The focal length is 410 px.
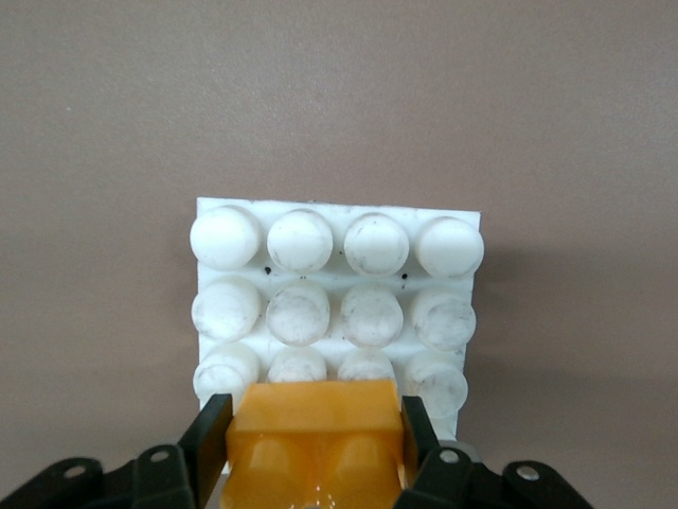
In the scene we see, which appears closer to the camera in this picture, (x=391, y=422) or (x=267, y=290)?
(x=391, y=422)

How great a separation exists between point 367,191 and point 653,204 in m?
0.13

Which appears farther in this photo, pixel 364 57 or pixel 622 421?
pixel 622 421

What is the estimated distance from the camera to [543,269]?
0.20m

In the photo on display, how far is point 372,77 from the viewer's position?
0.18m

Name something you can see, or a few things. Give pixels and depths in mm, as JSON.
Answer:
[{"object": "yellow block", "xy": [316, 435], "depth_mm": 137}]

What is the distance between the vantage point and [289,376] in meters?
0.18

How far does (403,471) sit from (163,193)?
5.91 inches

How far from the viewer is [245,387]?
178mm

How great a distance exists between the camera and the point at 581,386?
0.21 m

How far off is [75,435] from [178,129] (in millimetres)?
160

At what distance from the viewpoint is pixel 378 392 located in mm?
160

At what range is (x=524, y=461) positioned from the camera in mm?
107

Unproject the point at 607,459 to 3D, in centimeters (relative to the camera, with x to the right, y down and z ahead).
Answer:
(14.0, 10.6, 21.4)

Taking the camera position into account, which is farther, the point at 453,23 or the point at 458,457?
the point at 453,23

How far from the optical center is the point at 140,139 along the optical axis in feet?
0.59

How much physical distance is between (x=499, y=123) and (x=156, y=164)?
15.4cm

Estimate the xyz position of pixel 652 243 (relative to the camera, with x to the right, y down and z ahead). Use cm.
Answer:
(14.7, -0.7, 19.4)
